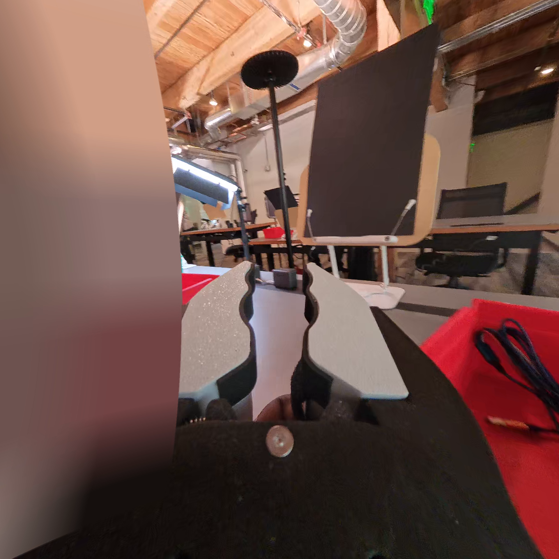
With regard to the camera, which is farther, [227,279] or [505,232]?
[505,232]

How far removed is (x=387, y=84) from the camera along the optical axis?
0.541 metres

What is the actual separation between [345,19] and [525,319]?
126.09 inches

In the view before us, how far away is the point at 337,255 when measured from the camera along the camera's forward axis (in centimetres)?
259.1

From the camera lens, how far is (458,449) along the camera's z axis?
5.2 centimetres

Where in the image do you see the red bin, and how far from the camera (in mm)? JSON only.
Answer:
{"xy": [472, 357], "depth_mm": 308}

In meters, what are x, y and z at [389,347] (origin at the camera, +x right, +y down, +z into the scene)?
(0.036, 0.022, 0.077)

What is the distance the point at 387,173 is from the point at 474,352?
1.318ft

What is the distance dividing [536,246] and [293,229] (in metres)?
1.764

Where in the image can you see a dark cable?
[526, 360]

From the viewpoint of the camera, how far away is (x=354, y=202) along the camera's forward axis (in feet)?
1.903

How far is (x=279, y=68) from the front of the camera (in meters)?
1.554

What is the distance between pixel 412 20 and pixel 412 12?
59mm

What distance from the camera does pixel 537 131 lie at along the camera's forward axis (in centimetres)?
454.6

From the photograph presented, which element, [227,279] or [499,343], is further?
[499,343]

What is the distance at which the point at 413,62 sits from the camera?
1.662ft

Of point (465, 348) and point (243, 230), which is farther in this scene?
point (243, 230)

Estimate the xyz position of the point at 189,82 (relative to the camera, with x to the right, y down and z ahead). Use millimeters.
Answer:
(-1515, -3337, 3968)

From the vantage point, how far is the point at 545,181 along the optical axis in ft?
13.355
